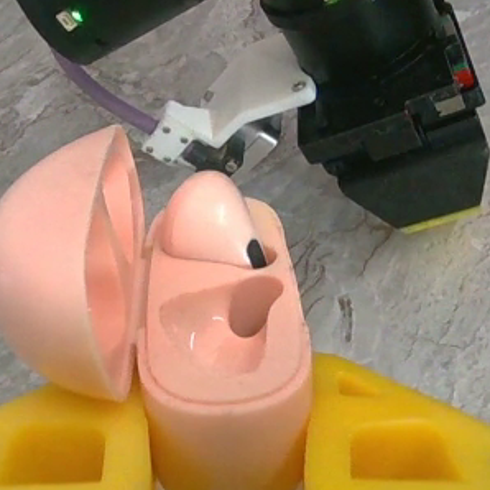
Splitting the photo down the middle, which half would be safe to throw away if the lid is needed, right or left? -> right
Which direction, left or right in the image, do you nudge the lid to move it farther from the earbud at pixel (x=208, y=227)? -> left
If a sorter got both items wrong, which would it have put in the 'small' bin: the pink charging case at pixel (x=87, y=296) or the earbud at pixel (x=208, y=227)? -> the pink charging case
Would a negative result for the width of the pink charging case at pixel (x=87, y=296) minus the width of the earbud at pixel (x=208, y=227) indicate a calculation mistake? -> yes
